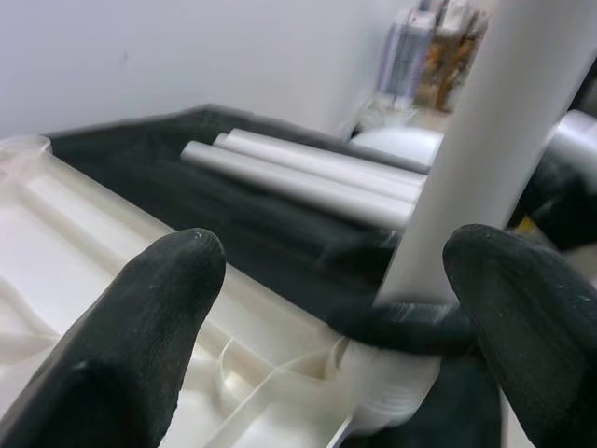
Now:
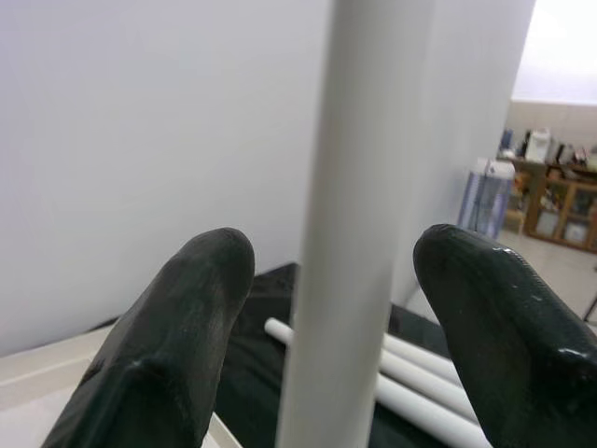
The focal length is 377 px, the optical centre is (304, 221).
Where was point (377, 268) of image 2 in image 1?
moved
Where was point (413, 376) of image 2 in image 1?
[342, 176]
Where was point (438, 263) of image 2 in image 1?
on the gripper
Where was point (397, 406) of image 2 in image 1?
[328, 196]
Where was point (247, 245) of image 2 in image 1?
on the gripper
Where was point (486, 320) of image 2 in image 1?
on the gripper
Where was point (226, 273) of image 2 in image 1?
on the gripper
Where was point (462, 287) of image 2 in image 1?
on the gripper
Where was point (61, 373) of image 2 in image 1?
out of view
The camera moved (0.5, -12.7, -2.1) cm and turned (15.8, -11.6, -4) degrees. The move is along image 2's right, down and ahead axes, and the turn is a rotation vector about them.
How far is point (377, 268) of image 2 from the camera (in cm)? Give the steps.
In image 1: it moved, so can't triangulate
Depth by eye ≈ 9.9 cm
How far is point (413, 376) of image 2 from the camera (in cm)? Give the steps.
In image 1: (342, 176)
Lens distortion: small
Corrected for the turn = (342, 176) rotated by (-15.8, 11.6, 4) degrees = (422, 287)
Parallax in y = 287 − 376 = -89 px
Pixels from centre = 287 − 221 = 66 px
Depth = (focal length × move down − pixels from centre × move ahead) / parallax = (377 × (-12.7) − 66 × (-2.1)) / (-89) = (-4787.9 − (-138.6)) / (-89) = -4649.3 / (-89) = 52.2 cm
